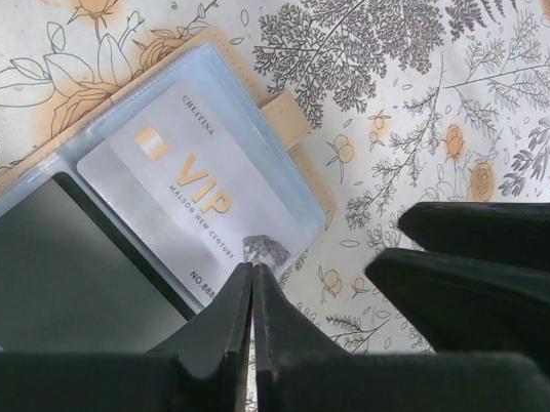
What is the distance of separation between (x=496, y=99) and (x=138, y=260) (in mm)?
268

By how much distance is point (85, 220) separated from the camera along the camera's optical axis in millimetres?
154

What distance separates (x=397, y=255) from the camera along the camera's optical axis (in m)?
0.130

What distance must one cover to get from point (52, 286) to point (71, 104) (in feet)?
0.218

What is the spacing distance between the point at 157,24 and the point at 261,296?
0.419 feet

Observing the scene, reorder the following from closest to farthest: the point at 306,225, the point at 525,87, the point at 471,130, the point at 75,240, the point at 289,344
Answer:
the point at 289,344 < the point at 75,240 < the point at 306,225 < the point at 471,130 < the point at 525,87

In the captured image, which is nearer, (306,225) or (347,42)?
(306,225)

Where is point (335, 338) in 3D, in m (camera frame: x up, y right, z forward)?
(-0.069, 0.031, 0.229)

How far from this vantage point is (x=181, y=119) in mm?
169

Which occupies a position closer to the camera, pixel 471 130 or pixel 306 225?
pixel 306 225

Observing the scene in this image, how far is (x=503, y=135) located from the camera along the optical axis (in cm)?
31.5

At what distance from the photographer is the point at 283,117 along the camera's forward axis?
0.195 m

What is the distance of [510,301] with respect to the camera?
109 millimetres

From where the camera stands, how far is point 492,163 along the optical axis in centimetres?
30.7

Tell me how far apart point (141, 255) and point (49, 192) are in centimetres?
3.9

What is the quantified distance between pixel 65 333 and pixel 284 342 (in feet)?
0.343

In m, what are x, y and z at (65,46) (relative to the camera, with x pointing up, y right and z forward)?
(0.059, -0.077, 0.159)

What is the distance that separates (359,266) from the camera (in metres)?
0.239

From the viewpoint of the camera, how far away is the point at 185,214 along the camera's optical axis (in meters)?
0.172

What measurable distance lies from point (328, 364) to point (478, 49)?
31.9 centimetres

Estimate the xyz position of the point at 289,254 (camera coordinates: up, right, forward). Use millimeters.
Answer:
(-22, 6, 199)

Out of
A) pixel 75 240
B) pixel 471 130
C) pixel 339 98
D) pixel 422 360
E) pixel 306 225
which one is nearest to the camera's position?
pixel 422 360

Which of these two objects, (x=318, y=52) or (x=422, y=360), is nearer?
(x=422, y=360)
